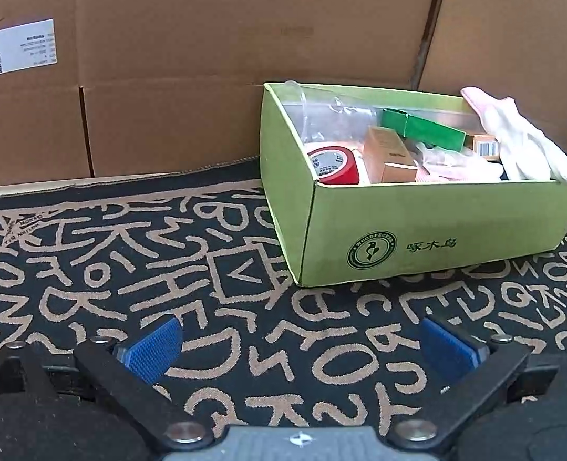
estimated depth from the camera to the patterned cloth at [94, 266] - 26 centimetres
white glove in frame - yep
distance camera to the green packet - 31 centimetres
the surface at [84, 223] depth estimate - 29 centimetres
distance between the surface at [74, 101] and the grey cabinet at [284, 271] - not found
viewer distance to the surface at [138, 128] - 34 centimetres
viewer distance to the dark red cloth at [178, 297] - not visible
